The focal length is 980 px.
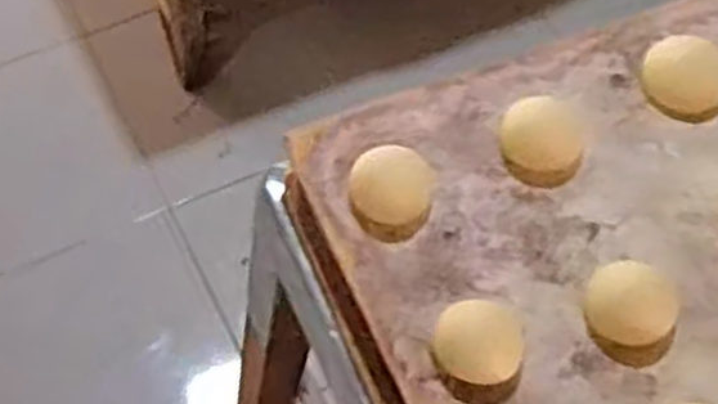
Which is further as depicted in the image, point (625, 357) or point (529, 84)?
point (529, 84)

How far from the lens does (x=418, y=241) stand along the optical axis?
0.619 metres

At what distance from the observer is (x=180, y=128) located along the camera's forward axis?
6.066ft

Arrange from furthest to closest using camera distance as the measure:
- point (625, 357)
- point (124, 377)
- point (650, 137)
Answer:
point (124, 377) → point (650, 137) → point (625, 357)

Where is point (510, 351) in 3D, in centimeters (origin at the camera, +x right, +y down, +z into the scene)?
(8.6, 8.7, 58.0)

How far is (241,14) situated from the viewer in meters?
1.813

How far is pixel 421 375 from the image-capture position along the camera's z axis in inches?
22.79

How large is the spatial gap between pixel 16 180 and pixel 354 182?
1.298 meters

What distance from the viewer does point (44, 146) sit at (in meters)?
1.787

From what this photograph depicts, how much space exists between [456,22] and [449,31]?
0.78 inches

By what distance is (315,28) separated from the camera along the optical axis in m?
1.900

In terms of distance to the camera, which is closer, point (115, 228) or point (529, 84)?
point (529, 84)

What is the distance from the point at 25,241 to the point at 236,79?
1.624 feet

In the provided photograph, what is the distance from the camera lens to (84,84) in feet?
5.970

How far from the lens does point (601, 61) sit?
701mm

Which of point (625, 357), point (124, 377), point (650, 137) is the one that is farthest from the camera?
point (124, 377)

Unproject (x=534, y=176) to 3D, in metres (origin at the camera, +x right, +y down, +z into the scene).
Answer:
(0.110, -0.015, 0.654)

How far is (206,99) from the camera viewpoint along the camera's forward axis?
72.91 inches

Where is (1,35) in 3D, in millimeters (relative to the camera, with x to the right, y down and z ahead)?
(-684, -320, 1858)

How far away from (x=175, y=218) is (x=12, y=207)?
308mm

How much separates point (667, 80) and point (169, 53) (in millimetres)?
1242

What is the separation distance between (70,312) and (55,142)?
34.4cm

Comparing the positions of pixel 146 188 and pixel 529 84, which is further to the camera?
pixel 146 188
